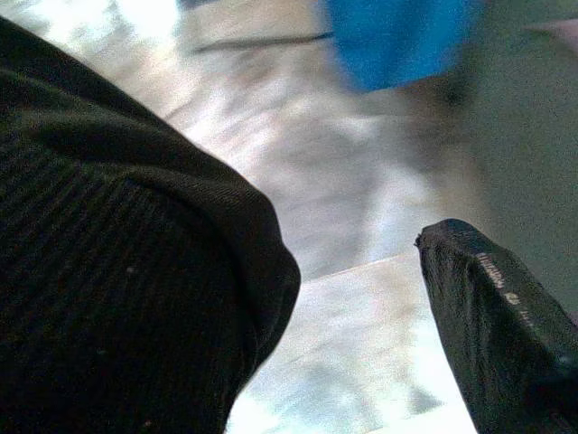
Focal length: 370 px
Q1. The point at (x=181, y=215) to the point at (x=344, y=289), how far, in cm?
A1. My estimate is 72.0 centimeters.

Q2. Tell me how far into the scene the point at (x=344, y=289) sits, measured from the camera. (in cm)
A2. That's 75.9 centimeters.

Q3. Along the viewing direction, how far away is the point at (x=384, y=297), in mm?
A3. 751 millimeters, roughly.

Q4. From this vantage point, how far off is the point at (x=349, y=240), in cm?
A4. Somewhere near 80.5 centimeters.

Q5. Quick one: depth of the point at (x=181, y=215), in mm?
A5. I'd say 70 millimeters.

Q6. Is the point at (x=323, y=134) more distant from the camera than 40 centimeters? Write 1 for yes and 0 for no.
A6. 1

